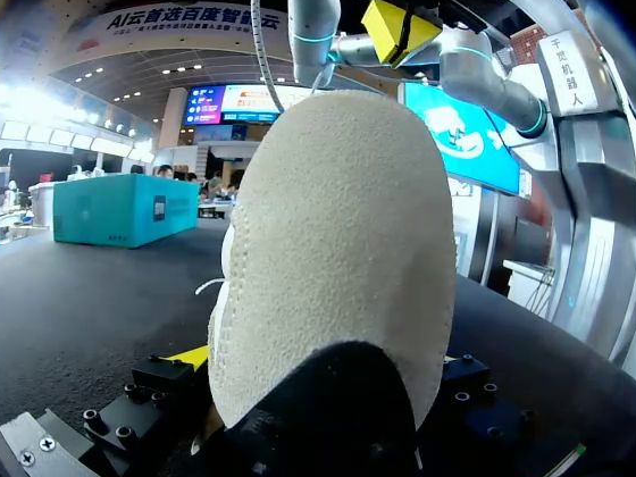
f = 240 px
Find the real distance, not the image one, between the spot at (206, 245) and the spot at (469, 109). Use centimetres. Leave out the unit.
190.9

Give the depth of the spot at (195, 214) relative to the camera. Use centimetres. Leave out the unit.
68.2

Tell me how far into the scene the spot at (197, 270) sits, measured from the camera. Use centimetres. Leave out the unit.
29.3

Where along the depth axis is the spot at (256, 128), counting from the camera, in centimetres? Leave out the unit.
643.6

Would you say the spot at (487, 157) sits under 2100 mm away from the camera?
Yes

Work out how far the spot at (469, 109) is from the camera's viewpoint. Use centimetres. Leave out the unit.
134.6

